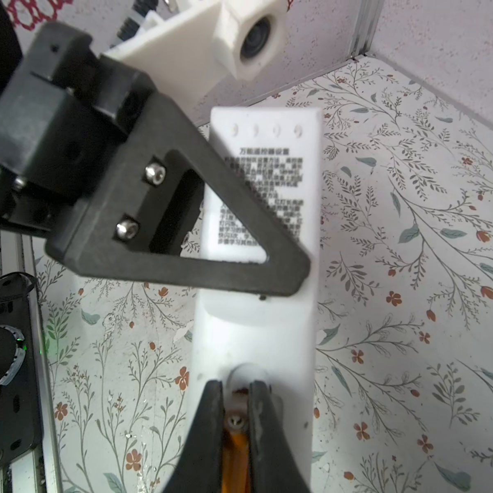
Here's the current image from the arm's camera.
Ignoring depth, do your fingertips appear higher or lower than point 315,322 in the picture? In the picture, the fingertips appear lower than point 315,322.
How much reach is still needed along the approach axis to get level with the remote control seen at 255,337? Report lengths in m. About 0.015 m.
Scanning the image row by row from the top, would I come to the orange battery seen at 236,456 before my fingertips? No.
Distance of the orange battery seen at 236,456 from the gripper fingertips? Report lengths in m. I estimate 0.016 m.
